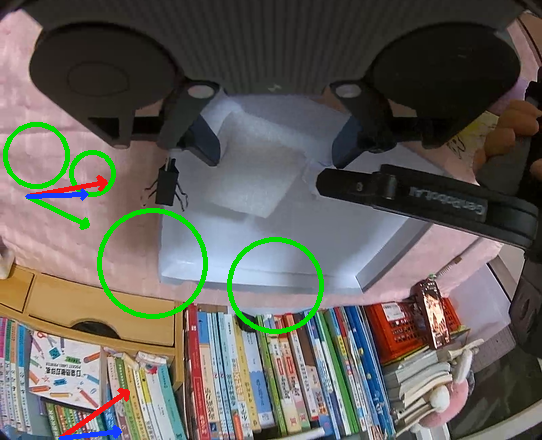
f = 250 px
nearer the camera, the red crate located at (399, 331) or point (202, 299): point (202, 299)
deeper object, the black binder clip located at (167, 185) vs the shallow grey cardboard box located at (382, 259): shallow grey cardboard box
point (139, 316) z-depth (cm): 30.5
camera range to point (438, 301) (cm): 49.0
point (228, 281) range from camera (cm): 30.1
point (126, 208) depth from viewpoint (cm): 22.4
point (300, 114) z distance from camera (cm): 18.7
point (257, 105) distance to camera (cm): 17.5
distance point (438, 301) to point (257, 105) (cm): 58.2
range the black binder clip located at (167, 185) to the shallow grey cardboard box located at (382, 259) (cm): 30.6
